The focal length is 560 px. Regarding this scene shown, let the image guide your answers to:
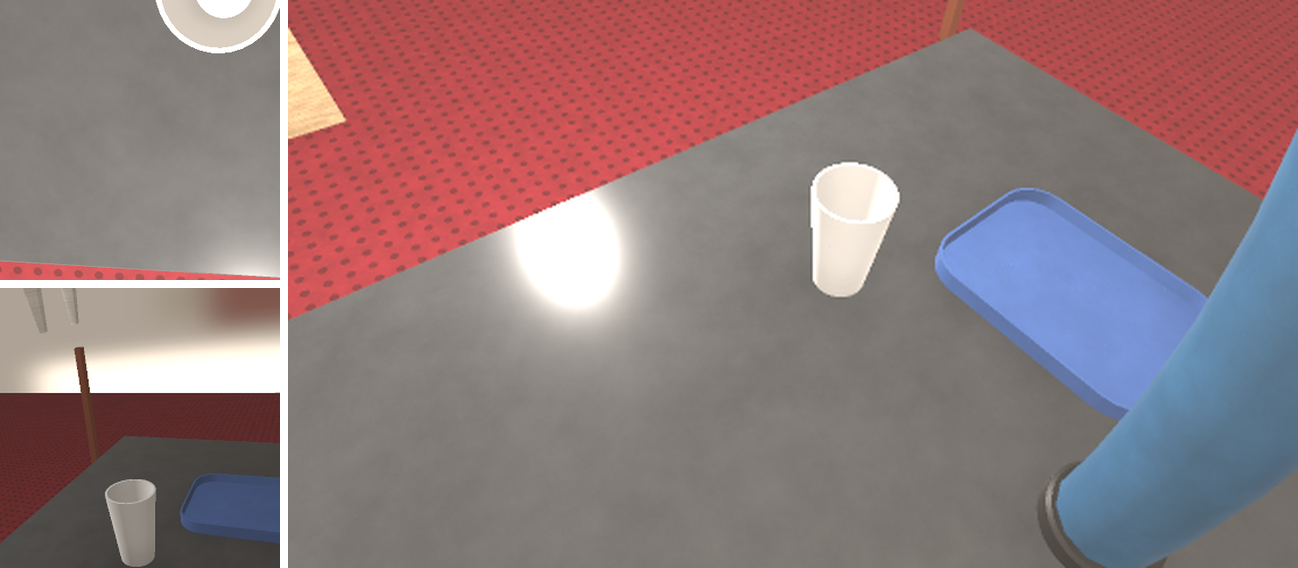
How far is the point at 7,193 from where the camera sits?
1.669 ft

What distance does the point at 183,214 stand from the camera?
0.49 metres

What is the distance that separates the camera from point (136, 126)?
0.47m

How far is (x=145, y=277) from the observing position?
61.50 inches

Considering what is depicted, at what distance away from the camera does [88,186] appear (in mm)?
494

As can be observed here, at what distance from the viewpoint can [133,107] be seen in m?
0.47

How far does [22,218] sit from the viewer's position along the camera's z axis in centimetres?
51.3

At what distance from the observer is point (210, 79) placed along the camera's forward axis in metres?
0.45

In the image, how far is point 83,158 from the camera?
19.21 inches
